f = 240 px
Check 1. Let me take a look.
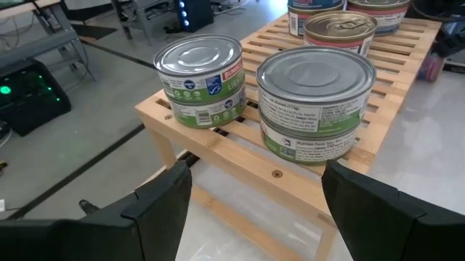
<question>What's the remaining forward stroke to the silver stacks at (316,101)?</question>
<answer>About 2.0 in</answer>
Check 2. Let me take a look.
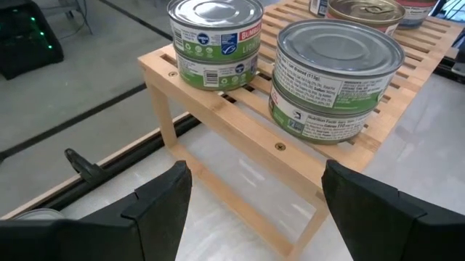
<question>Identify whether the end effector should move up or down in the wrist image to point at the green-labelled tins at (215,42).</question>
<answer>Up</answer>
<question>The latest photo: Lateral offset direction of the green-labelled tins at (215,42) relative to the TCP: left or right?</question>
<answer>Left</answer>
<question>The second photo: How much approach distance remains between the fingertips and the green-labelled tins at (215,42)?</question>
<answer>About 4.2 in</answer>
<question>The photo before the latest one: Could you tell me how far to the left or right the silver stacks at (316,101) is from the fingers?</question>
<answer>1.6 in right</answer>
